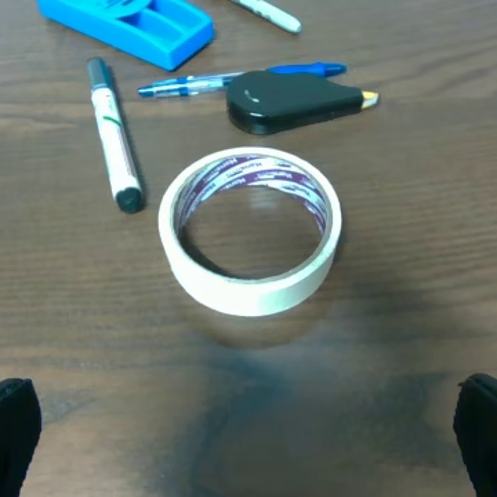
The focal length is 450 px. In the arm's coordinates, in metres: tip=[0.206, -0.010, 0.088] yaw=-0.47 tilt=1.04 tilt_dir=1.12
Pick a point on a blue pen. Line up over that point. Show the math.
Blue pen: pixel (180, 87)
Where the gripper would land: (253, 478)
Error right in the image ~ -0.048 m
Error up in the image ~ 0.237 m
Image right, in the arm's axes = (cos(yaw), sin(yaw)) = (cos(-0.47), sin(-0.47)) = (0.892, -0.453)
Image up, in the arm's axes = (-sin(yaw), cos(yaw)) = (0.453, 0.892)
Move = error right * image right + error up * image up = -0.048 * (0.892, -0.453) + 0.237 * (0.453, 0.892) = (0.065, 0.233) m
Goal = tip + move = (0.206, -0.010) + (0.065, 0.233) = (0.271, 0.223) m
Distance to move = sqrt(0.065**2 + 0.233**2) = 0.242 m
Already lined up (within 0.02 m)? 0.242 >= 0.02, so no
